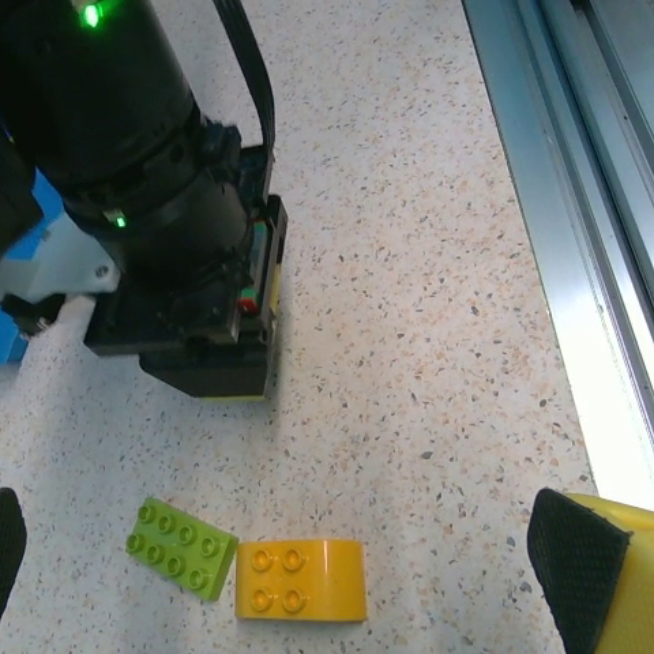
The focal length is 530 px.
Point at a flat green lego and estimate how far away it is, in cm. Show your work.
Pixel: (181, 547)
Opposite edges: (167, 578), (195, 518)
Size in pixels = sqrt((195 - 167)^2 + (578 - 518)^2) = 66 px
True size ≈ 3.2 cm
Distance from the camera = focal length * true size / size in pixels = 530 * 3.2 / 66 = 25.7 cm
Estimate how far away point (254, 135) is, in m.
0.40
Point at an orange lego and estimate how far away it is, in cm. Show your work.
Pixel: (300, 579)
Opposite edges: (236, 581), (364, 581)
Size in pixels = 364 - 236 = 128 px
True size ≈ 5.9 cm
Distance from the camera = focal length * true size / size in pixels = 530 * 5.9 / 128 = 24.4 cm
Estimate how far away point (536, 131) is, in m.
0.28
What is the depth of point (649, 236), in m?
0.23
